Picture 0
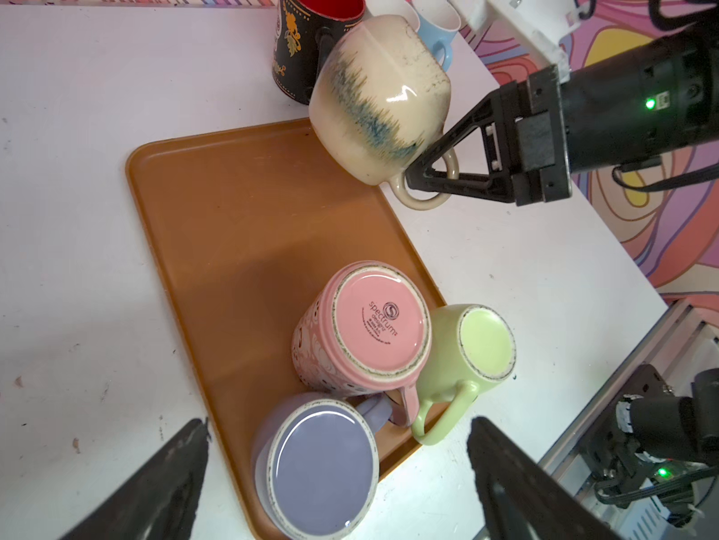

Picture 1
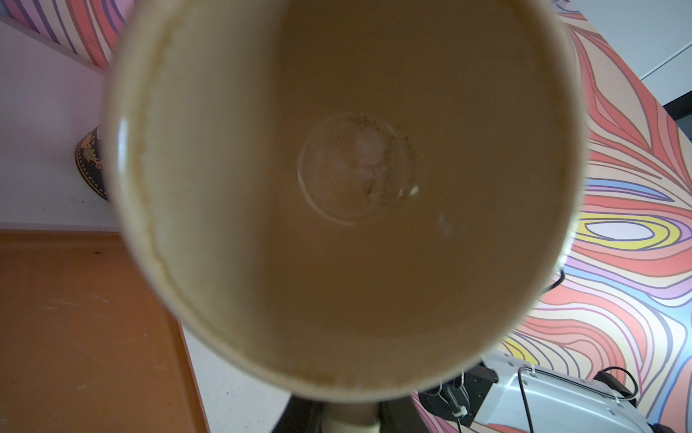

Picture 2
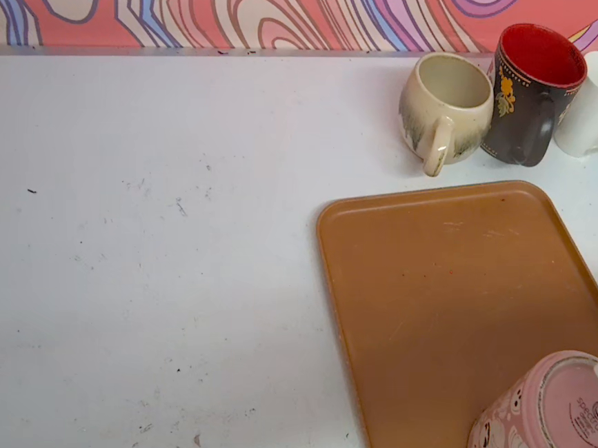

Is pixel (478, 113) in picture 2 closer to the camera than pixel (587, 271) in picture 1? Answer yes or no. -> Yes.
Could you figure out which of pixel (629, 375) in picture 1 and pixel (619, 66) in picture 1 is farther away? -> Pixel (619, 66) in picture 1.
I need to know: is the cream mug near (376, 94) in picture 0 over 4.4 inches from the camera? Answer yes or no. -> Yes.
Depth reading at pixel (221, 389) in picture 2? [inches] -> 14.9 inches.
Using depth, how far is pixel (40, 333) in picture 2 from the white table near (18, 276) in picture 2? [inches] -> 2.1 inches.
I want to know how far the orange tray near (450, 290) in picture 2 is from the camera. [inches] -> 16.5 inches.
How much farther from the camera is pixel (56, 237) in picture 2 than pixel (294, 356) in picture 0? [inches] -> 6.9 inches.
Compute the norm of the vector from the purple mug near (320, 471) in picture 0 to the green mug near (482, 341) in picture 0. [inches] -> 5.9 inches.
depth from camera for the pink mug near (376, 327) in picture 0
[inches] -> 8.3 inches.
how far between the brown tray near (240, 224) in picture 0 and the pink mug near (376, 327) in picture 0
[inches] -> 7.7 inches.
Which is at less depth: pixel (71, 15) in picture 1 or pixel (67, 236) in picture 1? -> Pixel (67, 236) in picture 1.
